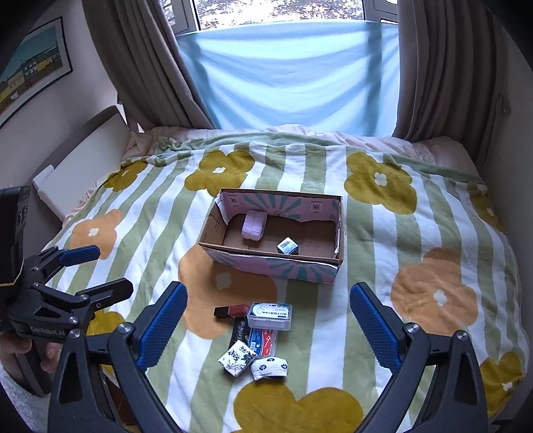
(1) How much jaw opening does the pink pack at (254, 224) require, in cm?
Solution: Best guess: 5.7 cm.
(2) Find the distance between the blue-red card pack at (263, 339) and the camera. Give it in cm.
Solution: It's about 36.8 cm away.
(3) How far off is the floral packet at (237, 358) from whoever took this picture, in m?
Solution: Maybe 0.322 m.
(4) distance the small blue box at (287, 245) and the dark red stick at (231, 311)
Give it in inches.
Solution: Roughly 7.9 in.
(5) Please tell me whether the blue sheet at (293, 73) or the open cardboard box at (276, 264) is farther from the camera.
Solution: The blue sheet is further away.
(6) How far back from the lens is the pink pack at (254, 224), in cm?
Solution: About 53.6 cm from the camera.
